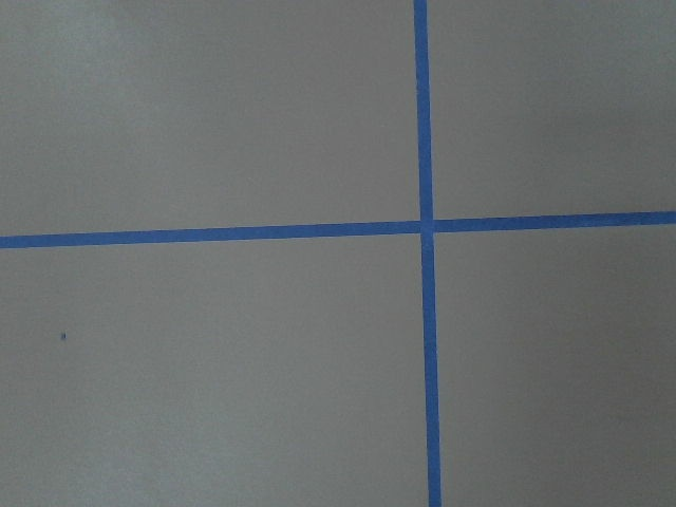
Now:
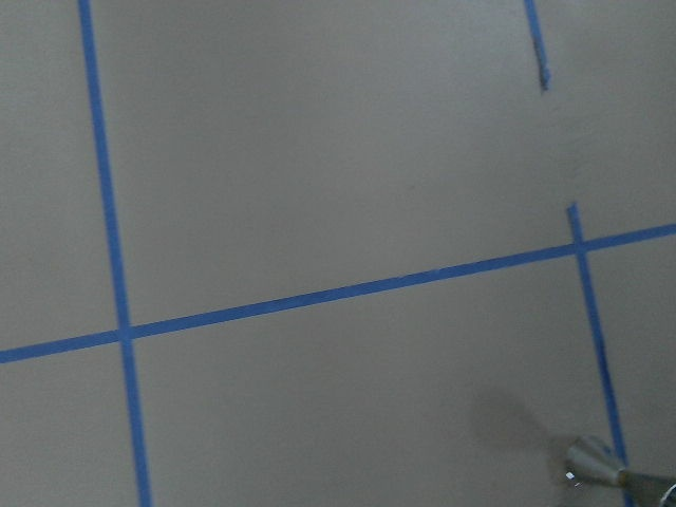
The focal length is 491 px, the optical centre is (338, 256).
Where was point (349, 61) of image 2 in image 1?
out of view
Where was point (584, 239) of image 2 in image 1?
out of view
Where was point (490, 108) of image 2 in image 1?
out of view
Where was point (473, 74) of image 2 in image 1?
out of view
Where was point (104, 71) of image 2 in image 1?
out of view
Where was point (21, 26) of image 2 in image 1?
out of view
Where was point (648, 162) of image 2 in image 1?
out of view
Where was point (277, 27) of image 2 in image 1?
out of view
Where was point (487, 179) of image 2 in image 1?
out of view
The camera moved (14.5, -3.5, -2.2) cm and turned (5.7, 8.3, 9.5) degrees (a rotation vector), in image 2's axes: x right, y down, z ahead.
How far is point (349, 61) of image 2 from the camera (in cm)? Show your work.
Match in image 1: out of view, so can't triangulate
Depth by eye ~ 43.1 cm
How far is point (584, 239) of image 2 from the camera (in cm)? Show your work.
Match in image 1: out of view, so can't triangulate
Depth by eye ~ 43.7 cm
